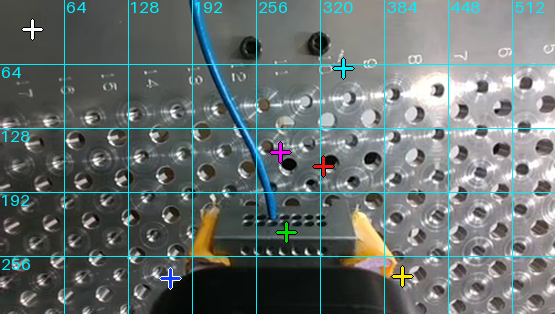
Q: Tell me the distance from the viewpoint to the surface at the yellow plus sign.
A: 200 millimeters
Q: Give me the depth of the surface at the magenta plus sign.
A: 188 millimeters
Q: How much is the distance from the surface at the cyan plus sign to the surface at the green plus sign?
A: 99 millimeters
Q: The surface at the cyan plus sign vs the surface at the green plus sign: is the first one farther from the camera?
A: yes
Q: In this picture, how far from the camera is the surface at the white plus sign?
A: 179 millimeters
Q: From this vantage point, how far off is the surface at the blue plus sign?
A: 202 millimeters
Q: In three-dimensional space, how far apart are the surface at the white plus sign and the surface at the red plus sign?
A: 148 millimeters
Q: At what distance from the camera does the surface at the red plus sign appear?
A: 193 millimeters
